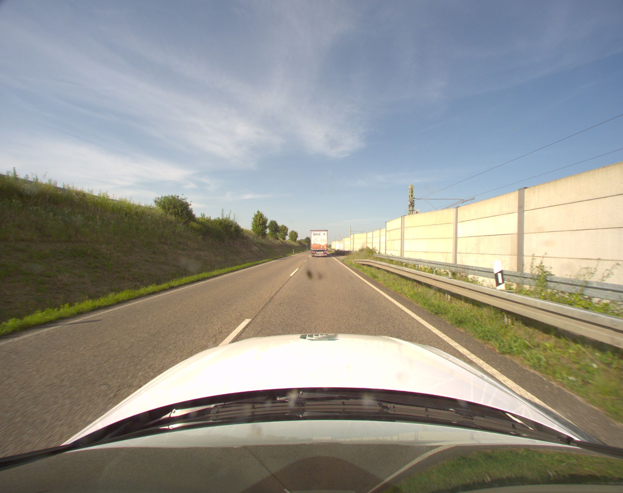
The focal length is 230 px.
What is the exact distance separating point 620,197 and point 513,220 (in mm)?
3931

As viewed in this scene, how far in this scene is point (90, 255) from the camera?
1030cm

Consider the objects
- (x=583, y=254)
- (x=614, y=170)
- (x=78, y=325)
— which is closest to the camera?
(x=78, y=325)

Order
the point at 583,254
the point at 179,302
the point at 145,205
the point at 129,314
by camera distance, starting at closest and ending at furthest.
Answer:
the point at 129,314 < the point at 179,302 < the point at 583,254 < the point at 145,205

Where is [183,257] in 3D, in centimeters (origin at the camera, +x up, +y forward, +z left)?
(-84, 1646, 935)

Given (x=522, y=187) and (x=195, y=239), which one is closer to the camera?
(x=522, y=187)

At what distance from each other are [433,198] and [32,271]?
26.4m

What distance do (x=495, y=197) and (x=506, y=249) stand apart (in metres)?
2.77

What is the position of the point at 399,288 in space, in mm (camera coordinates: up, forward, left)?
(-1441, 7814, -2791)

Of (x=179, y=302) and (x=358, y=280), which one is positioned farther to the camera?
(x=358, y=280)

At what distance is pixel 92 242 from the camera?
11.4 m

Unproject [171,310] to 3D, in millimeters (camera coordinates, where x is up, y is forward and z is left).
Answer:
(-1579, 5703, 3538)

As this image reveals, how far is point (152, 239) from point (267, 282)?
10843mm

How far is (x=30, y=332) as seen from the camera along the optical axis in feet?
14.0

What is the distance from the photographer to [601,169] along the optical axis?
7.68 meters

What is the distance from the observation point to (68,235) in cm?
1052

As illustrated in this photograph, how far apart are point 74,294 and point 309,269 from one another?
1097cm

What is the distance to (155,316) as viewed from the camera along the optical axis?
5280mm

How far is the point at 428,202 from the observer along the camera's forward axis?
22.9m

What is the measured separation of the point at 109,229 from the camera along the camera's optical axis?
13.3 m

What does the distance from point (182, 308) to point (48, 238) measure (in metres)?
8.81

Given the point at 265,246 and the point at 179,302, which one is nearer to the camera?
the point at 179,302

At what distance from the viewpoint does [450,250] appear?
634 inches
